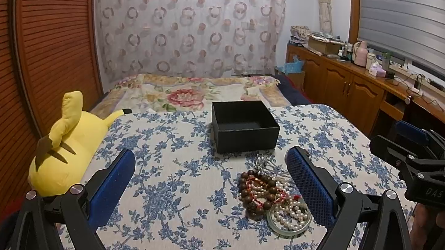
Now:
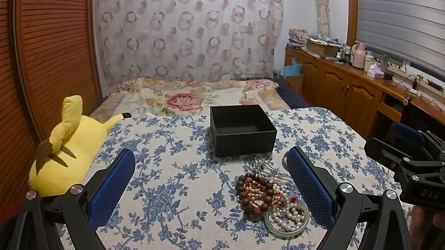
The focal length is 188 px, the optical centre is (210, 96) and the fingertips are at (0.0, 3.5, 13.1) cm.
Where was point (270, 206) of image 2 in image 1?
[272, 204]
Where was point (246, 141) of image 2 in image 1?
[248, 138]
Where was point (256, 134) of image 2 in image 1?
[258, 130]
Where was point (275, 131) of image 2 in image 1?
[278, 127]
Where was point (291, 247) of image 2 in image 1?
[294, 246]
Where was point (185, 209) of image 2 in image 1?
[186, 206]
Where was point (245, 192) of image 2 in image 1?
[247, 189]
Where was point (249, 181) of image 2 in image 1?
[252, 179]
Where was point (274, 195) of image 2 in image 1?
[277, 192]
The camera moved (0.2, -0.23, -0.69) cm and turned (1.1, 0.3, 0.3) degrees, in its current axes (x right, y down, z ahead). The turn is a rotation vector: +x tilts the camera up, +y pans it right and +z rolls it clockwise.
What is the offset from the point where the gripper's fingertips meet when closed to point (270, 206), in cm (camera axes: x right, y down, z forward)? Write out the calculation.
Same point in image 1: (272, 204)
Lens distortion: too large to triangulate
Depth by eye ≈ 24.1 cm
Right of the camera ≈ 9.0 cm
Down from the camera ≈ 16.9 cm
Offset = (right, down, depth) - fingertips = (9.0, 16.9, 24.1) - (0.0, 3.5, 13.1) = (9.0, 13.4, 11.0) cm
Between the fingers? no
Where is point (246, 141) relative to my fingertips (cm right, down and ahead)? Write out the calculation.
Same point in image 1: (248, 138)
Lens distortion: small
With the camera's turn undone = (248, 138) rotated by (-1.1, -0.3, -0.3) degrees = (247, 142)
Disparity in x = 247 - 246 = 1 px, too small to triangulate
Depth by eye ≈ 36.4 cm
Right of the camera ≈ 7.0 cm
Down from the camera ≈ 9.1 cm
Offset = (right, down, depth) - fingertips = (7.0, 9.1, 36.4) - (0.0, 3.5, 13.1) = (7.0, 5.6, 23.3) cm
Between the fingers? no
